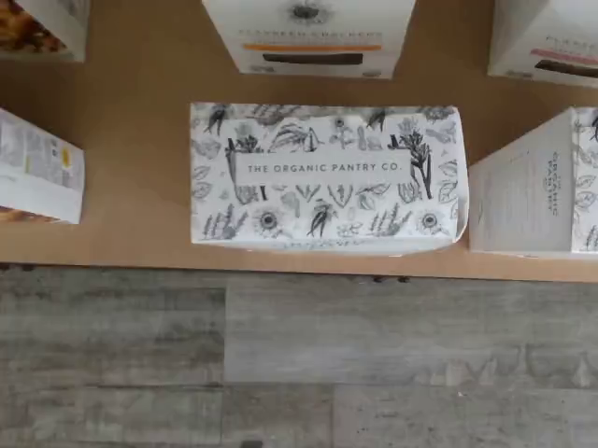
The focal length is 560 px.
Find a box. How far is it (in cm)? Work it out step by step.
Position in the image: (324, 176)
Edge pixels: (190, 176), (467, 181)
Size in pixels = sqrt((467 - 190)^2 + (181 - 176)^2) = 277 px
Actual size ≈ 12.2 cm
Distance from the camera = focal length * actual size / size in pixels = 560 * 12.2 / 277 = 24.7 cm
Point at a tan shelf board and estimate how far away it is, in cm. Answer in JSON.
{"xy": [132, 140], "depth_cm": 44.1}
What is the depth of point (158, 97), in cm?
44.3
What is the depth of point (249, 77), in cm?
44.2
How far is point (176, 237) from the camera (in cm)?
43.6
